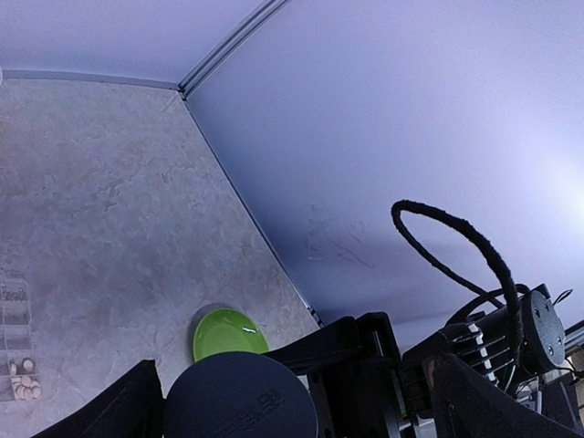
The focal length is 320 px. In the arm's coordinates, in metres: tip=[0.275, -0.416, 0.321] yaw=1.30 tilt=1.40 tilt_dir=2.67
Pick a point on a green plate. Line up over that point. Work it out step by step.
Green plate: pixel (225, 330)
Spot straight below the gripper: (291, 380)
Offset right in the picture ≈ 0.188 m, after correcting for the viewing angle (in raw pixels, the point is left of the landing spot)
Offset up in the picture ≈ 0.204 m
Picture right, in the arm's axes = (cos(yaw), sin(yaw)) = (cos(1.30), sin(1.30)) = (0.267, 0.964)
Picture up, in the arm's axes = (-sin(yaw), cos(yaw)) = (-0.964, 0.267)
Move = offset right × picture right + offset up × picture up = 0.188 × (0.267, 0.964) + 0.204 × (-0.964, 0.267) = (-0.146, 0.236) m
Goal = tip + move = (0.275, -0.416) + (-0.146, 0.236) = (0.129, -0.180) m
Distance to move = √((-0.146)² + 0.236²) = 0.278 m
Lined up already (within 0.02 m)? 0.278 ≥ 0.02, so no
